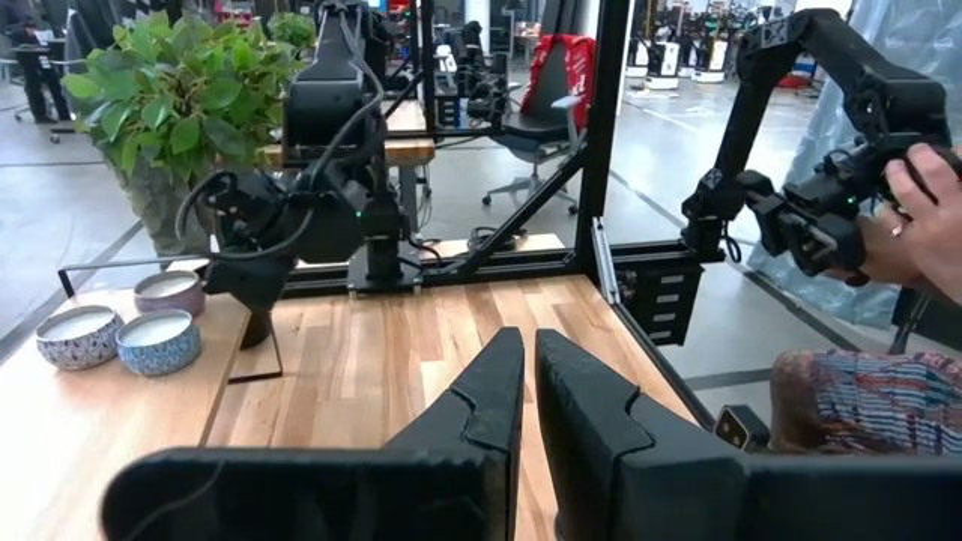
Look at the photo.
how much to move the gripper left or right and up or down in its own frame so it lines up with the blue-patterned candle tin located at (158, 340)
left: 30 cm / down: 14 cm
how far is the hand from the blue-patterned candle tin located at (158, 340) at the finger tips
44 cm
